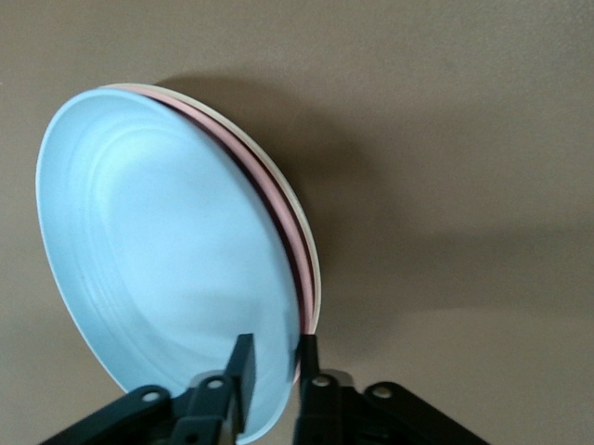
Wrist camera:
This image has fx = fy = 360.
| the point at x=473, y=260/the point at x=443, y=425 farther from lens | point at x=473, y=260 |
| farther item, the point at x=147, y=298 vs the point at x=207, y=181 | point at x=147, y=298 |
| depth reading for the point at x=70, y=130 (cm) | 18.2 |
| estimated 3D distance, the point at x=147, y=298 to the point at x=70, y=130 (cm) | 11.3 |
